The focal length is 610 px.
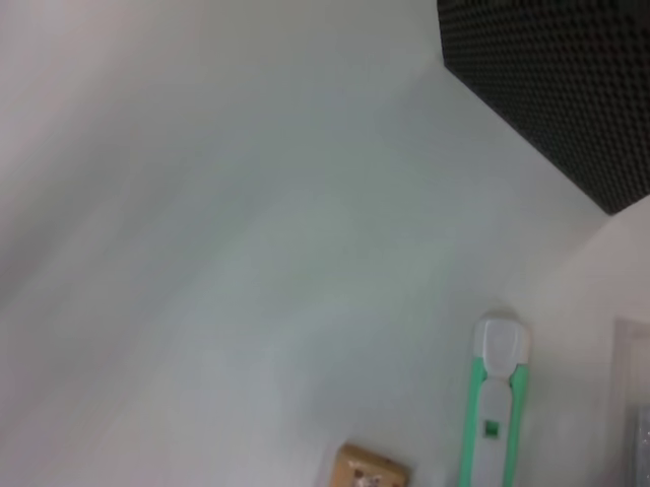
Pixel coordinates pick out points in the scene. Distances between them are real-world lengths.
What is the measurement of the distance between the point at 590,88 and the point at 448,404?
102mm

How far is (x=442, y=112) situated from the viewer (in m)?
0.19

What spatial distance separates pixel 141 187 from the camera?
0.699 feet

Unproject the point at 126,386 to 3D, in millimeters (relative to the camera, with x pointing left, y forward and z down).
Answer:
(69, 208, 47)

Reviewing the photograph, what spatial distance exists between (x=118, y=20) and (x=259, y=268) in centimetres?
10.4

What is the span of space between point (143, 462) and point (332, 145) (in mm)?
121

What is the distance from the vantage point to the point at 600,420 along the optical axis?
17.5 cm

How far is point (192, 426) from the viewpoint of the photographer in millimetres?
202

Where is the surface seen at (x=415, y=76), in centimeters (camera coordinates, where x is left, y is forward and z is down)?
(-2.7, 19.6, -5.4)

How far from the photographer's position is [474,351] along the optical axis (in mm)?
183

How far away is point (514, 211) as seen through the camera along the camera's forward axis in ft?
0.61

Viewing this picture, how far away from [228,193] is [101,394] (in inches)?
3.17

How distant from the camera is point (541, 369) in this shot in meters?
0.18

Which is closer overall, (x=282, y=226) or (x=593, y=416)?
(x=593, y=416)

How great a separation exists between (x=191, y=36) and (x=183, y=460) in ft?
0.47

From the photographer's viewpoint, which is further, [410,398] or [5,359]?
[5,359]

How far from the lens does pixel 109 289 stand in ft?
0.70

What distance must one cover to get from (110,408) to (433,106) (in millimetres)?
146

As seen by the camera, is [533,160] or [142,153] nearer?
[533,160]

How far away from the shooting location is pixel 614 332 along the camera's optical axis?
177 millimetres

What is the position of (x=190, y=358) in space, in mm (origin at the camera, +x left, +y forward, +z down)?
(47, 204, 38)
